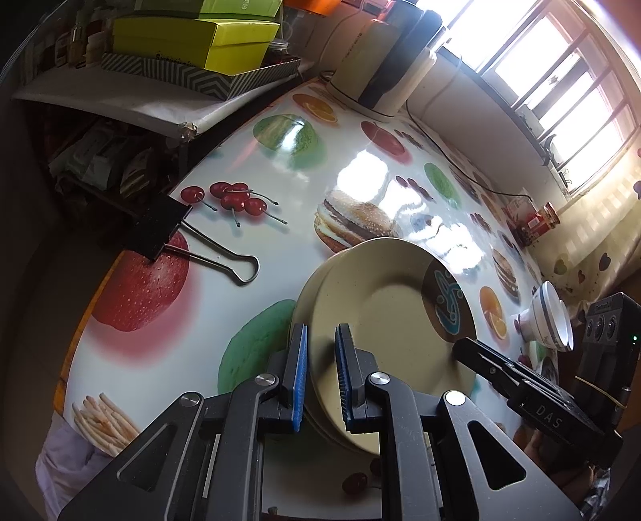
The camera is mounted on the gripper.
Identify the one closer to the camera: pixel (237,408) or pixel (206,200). Pixel (237,408).
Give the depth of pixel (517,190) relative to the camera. 578 mm.
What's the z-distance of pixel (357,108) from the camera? 354 mm.
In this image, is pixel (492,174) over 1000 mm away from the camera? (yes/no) No.
